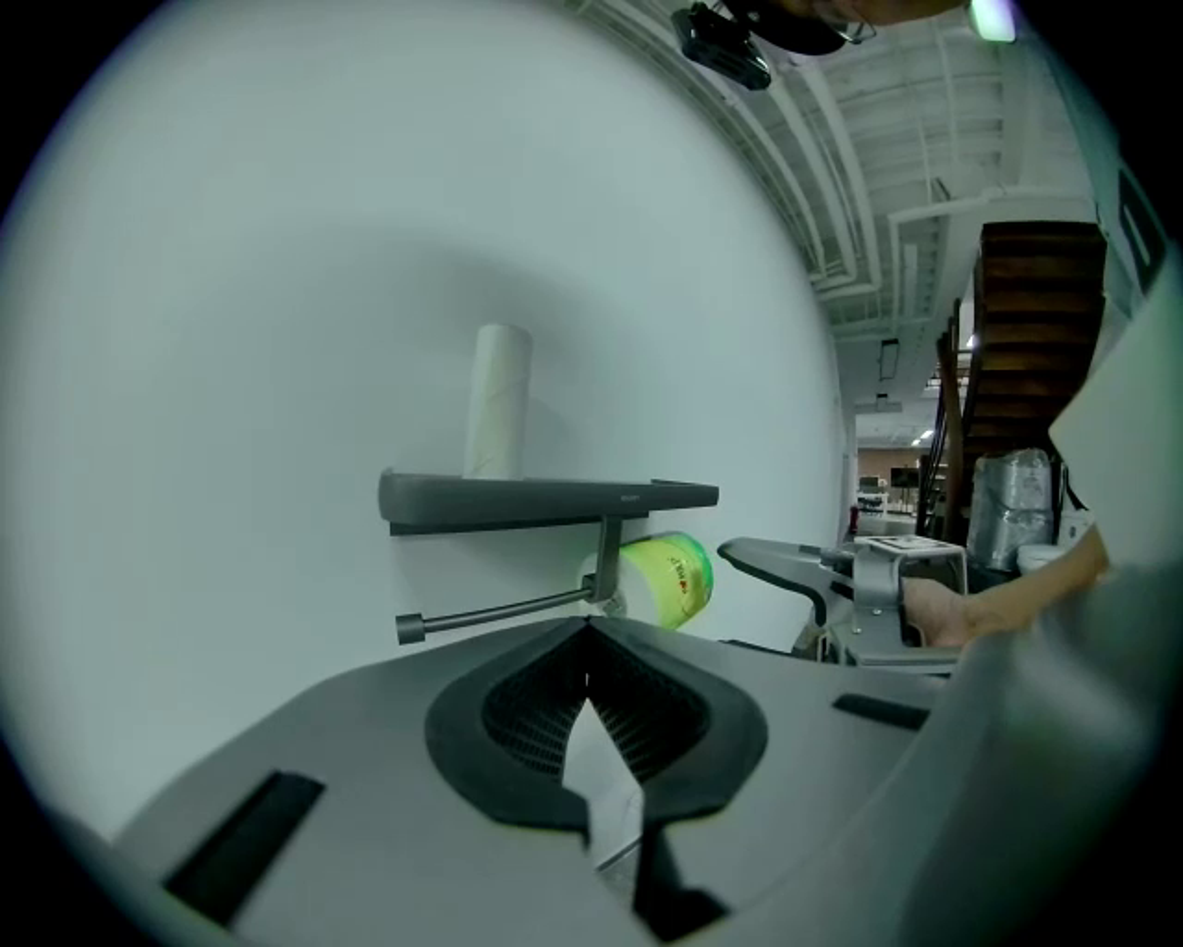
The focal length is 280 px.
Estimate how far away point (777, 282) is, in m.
0.772
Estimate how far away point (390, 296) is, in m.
0.161
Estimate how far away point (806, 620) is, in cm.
138.1
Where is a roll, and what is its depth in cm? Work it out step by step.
Pixel: (500, 396)
Edge pixels: (471, 400), (528, 404)
Span in the image = √((528 - 471)² + (404 - 400)²) = 57 px
Real span ≈ 3.6 cm
Distance = focal length × real span / span in the image = 280 × 3.6 / 57 = 17.7 cm
